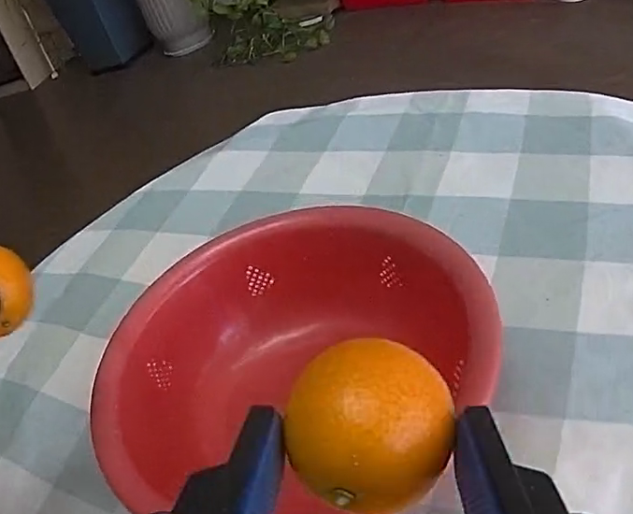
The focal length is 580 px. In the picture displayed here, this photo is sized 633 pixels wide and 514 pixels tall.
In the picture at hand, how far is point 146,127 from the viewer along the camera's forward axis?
6.139ft

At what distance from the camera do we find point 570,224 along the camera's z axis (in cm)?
33.4

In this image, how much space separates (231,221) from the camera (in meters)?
0.44

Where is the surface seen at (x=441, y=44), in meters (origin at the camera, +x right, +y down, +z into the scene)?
(0.376, -0.659, 1.653)

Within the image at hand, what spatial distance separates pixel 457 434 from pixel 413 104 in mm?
417

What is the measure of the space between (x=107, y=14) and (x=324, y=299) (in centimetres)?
238.7

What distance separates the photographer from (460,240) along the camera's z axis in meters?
0.35

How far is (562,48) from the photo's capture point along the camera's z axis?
146.6cm

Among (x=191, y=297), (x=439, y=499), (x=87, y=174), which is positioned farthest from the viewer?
(x=87, y=174)

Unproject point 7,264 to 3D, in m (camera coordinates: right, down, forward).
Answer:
(-0.119, 0.002, 0.198)

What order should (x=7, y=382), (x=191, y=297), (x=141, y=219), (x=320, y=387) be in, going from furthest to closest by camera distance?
1. (x=141, y=219)
2. (x=7, y=382)
3. (x=191, y=297)
4. (x=320, y=387)

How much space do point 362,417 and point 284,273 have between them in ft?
0.74

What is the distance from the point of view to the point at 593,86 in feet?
4.24

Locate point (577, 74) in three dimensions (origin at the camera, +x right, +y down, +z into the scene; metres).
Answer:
(0.678, -0.490, 1.347)

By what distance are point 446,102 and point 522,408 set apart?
0.30 meters

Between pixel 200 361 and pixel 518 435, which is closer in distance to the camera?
pixel 518 435

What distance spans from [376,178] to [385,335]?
0.15 m

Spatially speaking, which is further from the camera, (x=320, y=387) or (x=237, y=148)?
(x=237, y=148)

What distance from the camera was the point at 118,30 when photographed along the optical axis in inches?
91.16

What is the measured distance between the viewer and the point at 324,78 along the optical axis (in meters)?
1.69

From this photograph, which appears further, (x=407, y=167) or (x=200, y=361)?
(x=407, y=167)

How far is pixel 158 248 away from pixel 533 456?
1.036 feet

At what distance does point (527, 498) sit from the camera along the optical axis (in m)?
0.09
